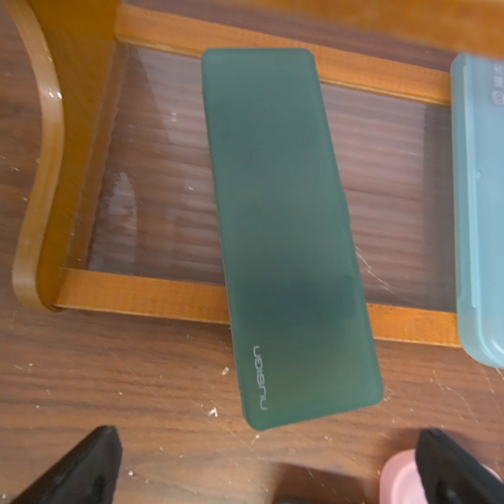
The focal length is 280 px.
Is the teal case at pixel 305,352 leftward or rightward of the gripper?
I'm going with right.
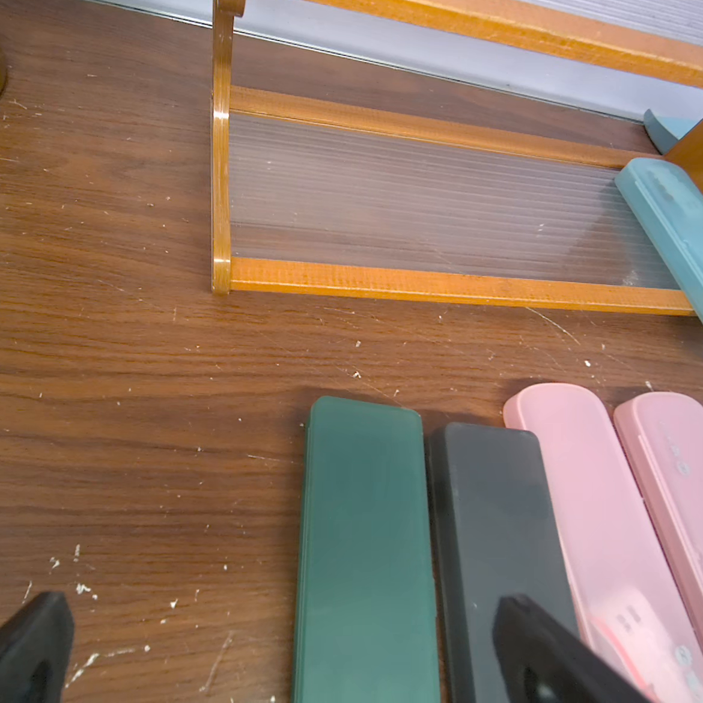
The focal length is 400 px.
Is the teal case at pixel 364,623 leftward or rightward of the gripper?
I'm going with right.
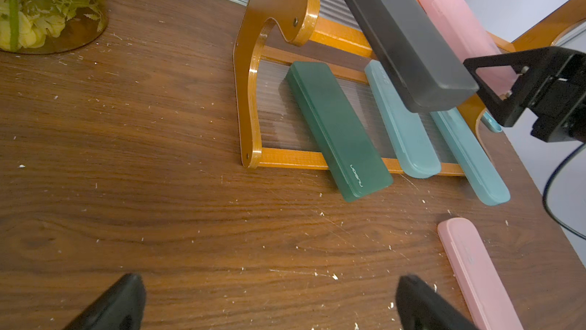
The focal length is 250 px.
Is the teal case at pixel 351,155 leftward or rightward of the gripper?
I'm going with right.
